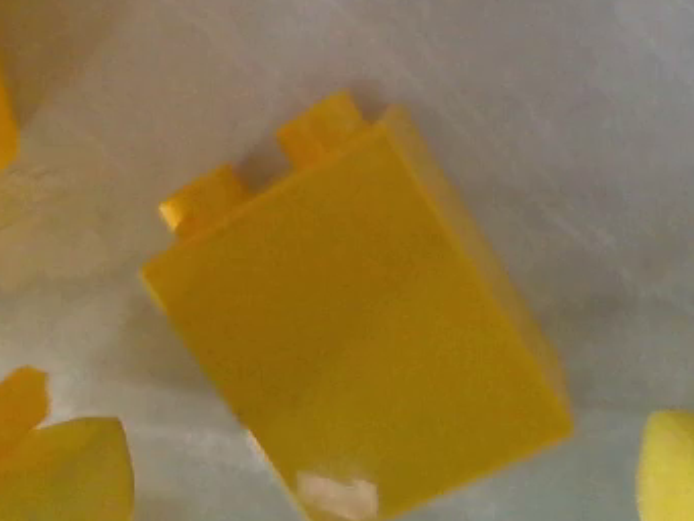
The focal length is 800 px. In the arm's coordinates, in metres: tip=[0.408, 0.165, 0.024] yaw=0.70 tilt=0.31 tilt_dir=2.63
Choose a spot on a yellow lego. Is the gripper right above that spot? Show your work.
Yellow lego: at (340, 296)
Where the gripper would land: (381, 456)
Error right in the image ≈ -0.003 m
Error up in the image ≈ 0.021 m
Image right, in the arm's axes = (cos(yaw), sin(yaw)) = (cos(0.70), sin(0.70)) = (0.765, 0.644)
Image up, in the arm's axes = (-sin(yaw), cos(yaw)) = (-0.644, 0.765)
Move = error right · image right + error up · image up = -0.003 · (0.765, 0.644) + 0.021 · (-0.644, 0.765) = (-0.016, 0.014) m
Target = tip + move = (0.408, 0.165) + (-0.016, 0.014) = (0.392, 0.179) m
Length of the move = √((-0.016)² + 0.014²) = 0.021 m
Lined up (within 0.02 m)? 0.021 ≥ 0.02, so no
